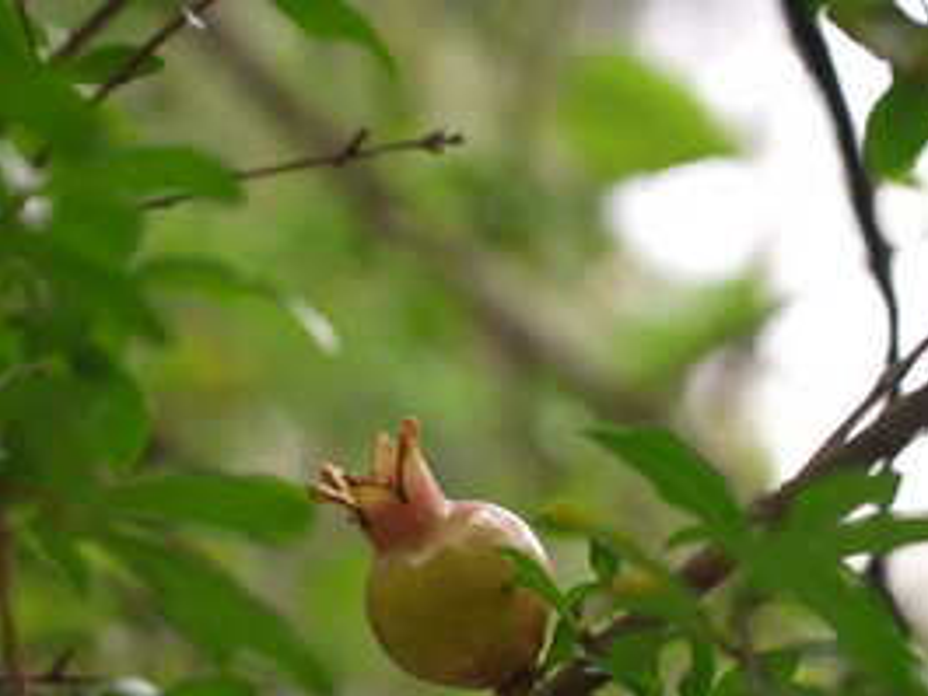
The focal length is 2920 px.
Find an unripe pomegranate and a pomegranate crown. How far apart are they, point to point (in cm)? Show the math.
Unripe pomegranate: at (439, 571), depth ≈ 57.7 cm
Pomegranate crown: at (390, 491), depth ≈ 59.0 cm
Offset across the image ≈ 1.8 cm
Depth offset = 59.0 - 57.7 = 1.3 cm
Total distance = √(offset across the image² + depth offset²) = √(1.8² + 1.3²) = 2.2 cm
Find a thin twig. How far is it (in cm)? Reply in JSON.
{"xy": [327, 159], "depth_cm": 63.1}
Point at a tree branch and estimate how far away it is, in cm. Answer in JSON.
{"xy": [716, 568], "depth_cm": 55.2}
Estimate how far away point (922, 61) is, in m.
0.558
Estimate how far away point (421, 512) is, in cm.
58.7
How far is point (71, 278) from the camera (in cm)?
47.5
